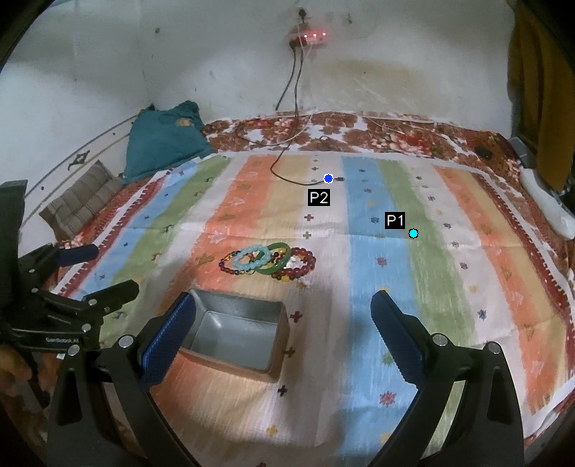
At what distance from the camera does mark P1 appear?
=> 40.5cm
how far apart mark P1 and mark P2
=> 28.3cm
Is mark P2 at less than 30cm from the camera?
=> nope
